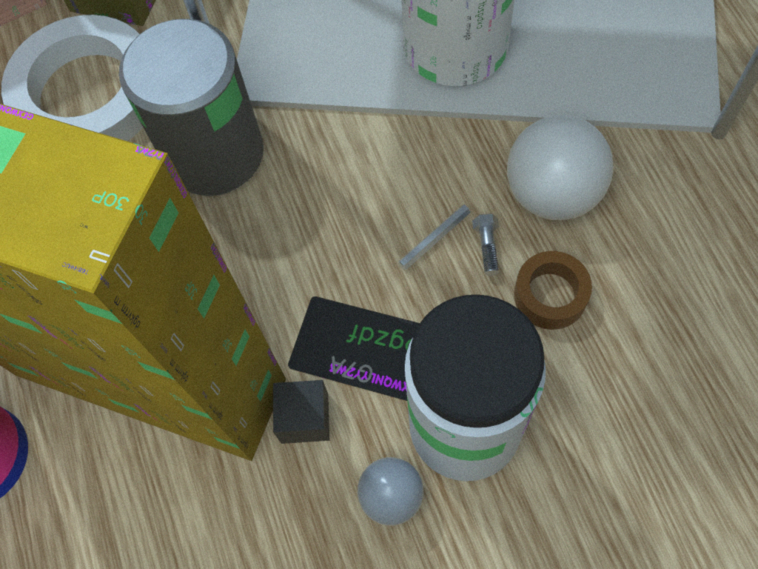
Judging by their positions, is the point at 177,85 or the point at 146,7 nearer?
the point at 177,85

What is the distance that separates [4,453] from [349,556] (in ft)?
0.723

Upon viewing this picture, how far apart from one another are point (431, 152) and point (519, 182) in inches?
3.54

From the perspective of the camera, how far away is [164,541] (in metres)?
0.520

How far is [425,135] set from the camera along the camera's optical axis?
0.627 metres

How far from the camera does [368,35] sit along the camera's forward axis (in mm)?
658

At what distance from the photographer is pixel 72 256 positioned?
28.8 centimetres

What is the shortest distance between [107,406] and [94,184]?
0.279m

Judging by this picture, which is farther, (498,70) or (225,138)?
(498,70)

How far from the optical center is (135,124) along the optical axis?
2.080 feet

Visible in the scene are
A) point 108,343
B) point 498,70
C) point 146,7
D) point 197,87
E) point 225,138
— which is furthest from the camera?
point 146,7

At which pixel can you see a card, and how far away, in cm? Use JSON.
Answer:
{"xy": [354, 347], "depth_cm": 56.3}

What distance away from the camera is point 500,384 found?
0.400 metres

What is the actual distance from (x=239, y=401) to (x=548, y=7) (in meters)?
0.399

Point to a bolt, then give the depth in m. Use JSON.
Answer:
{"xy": [488, 241], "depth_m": 0.576}

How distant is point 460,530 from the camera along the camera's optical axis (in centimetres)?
51.3

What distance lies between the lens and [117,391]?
46.8 cm

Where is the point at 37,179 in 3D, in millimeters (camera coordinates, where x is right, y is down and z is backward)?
(-122, -37, -301)

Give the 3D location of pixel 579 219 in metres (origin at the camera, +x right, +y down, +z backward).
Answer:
(0.141, -0.046, -0.592)
